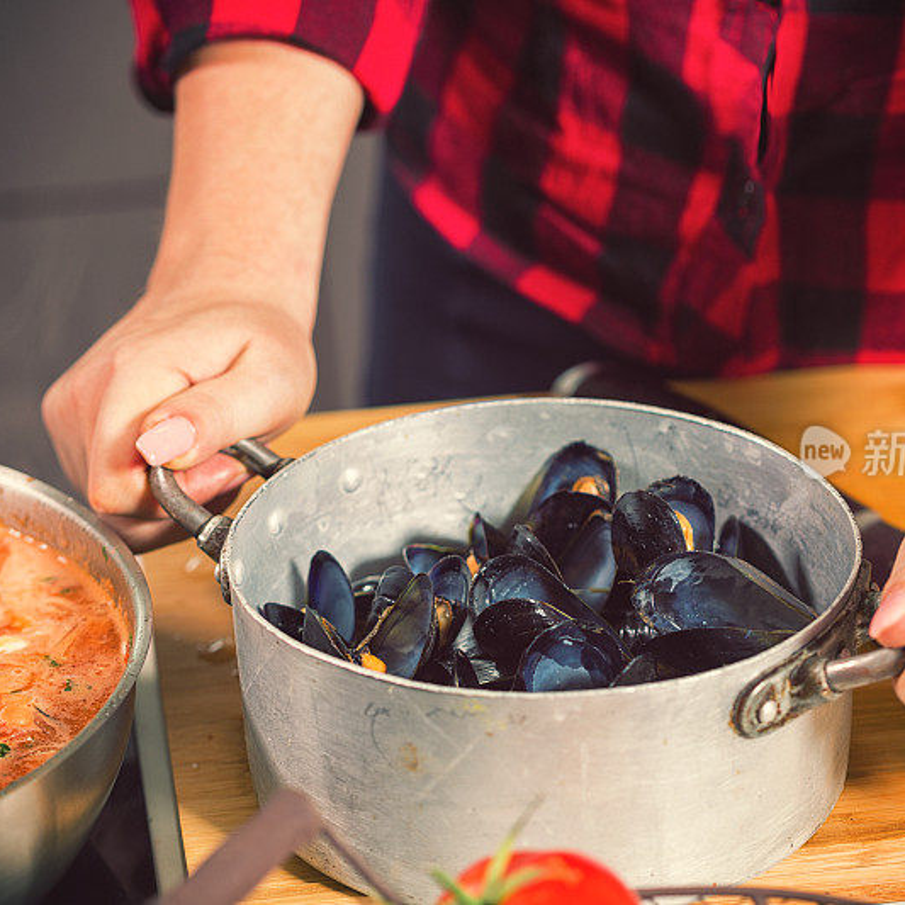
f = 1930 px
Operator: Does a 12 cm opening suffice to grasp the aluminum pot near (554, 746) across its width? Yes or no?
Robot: no
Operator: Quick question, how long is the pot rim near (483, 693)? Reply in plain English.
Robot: At its longest, the pot rim near (483, 693) measures roughly 20.7 cm.
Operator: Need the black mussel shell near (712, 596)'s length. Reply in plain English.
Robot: The estimate for the length of the black mussel shell near (712, 596) is 6.4 cm.
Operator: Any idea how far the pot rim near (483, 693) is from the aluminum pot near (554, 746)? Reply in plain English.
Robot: The direct distance between the pot rim near (483, 693) and the aluminum pot near (554, 746) works out to 3.0 cm.
